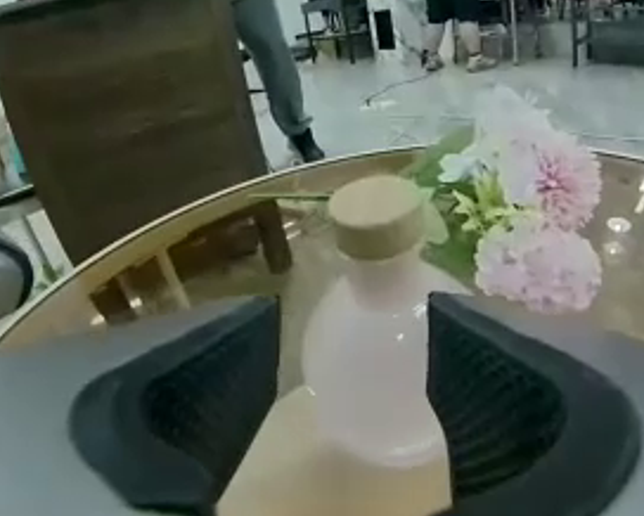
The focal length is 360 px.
1. Determine whether the dark wooden stand at (133,114) is positioned at a distance of less than 1 m from the camera. Return a boolean.
True
2. Tell me how far into the scene the point at (157,143) sits, measured from the camera. I need it in metres.
0.654 m
3. What's the camera's distance to the point at (484,119) (metres)?
0.198 m
